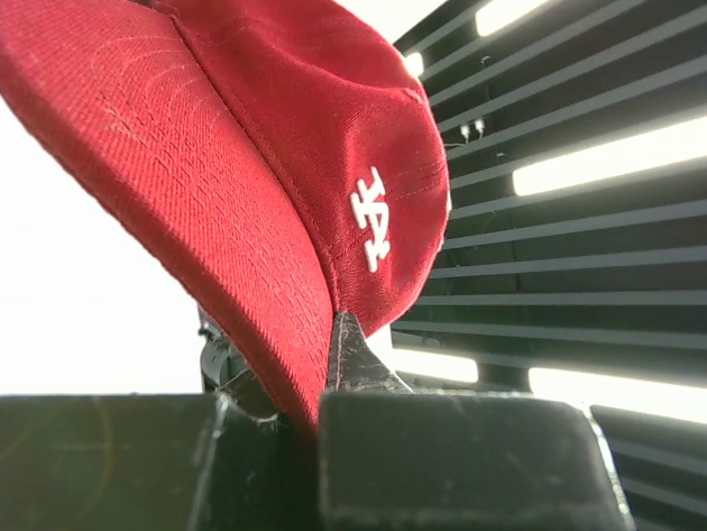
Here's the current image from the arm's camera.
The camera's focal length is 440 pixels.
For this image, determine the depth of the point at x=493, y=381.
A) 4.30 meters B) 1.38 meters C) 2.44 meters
C) 2.44 meters
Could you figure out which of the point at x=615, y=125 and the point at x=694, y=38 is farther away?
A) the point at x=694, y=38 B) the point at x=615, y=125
B) the point at x=615, y=125
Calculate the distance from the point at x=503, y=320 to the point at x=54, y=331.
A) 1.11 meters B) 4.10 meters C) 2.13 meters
C) 2.13 meters
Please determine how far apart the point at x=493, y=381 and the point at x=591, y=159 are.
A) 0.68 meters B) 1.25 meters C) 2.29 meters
B) 1.25 meters
